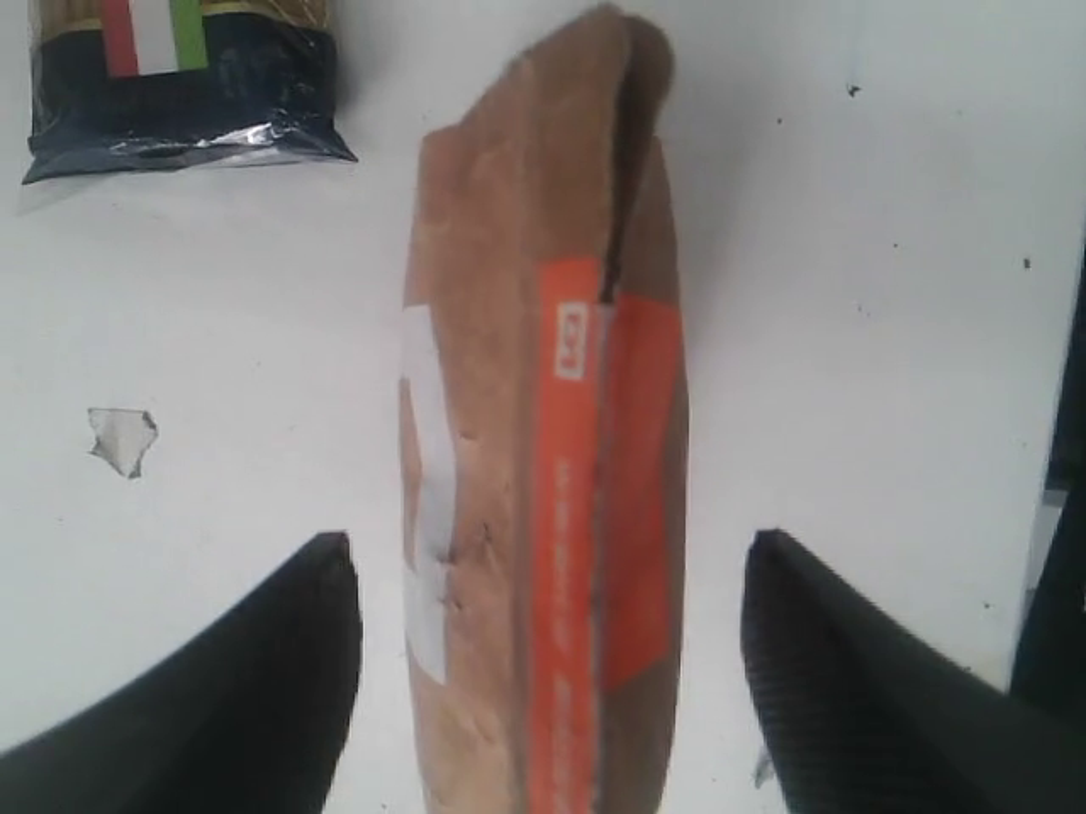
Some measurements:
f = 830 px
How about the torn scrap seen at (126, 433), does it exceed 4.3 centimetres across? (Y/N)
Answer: N
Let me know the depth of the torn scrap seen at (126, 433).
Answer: 26.7 centimetres
